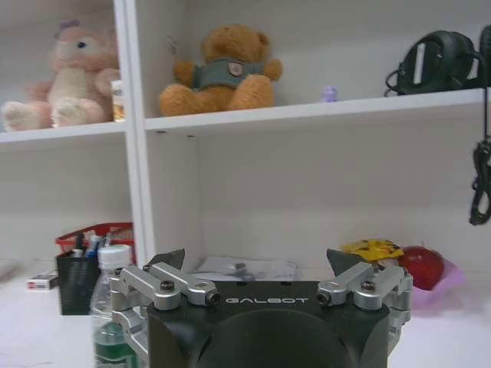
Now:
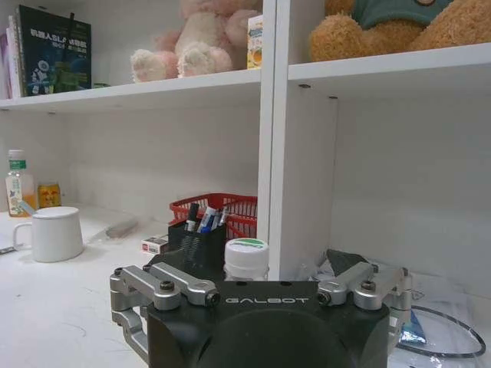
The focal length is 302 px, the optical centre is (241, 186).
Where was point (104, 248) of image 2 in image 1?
out of view
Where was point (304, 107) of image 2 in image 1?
[164, 147]
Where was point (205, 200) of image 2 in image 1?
[91, 231]
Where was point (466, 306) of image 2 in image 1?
[293, 275]
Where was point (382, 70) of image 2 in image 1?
[206, 124]
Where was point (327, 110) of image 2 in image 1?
[186, 146]
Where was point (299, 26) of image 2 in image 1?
[151, 89]
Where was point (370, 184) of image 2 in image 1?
[228, 199]
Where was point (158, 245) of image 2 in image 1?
[46, 280]
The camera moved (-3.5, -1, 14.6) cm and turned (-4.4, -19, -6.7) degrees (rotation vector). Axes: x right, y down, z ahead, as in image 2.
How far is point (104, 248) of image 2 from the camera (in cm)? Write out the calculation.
Same point in image 1: out of view, so can't triangulate
Depth by eye ~ 68.1 cm
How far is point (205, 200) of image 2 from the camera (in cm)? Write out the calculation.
Same point in image 1: (91, 231)
Lens distortion: small
Corrected for the turn = (91, 231) rotated by (4.4, 19, 6.7) degrees = (200, 194)
Disparity in y = 194 - 200 = -6 px, too small to triangulate
Depth by eye ~ 71.8 cm
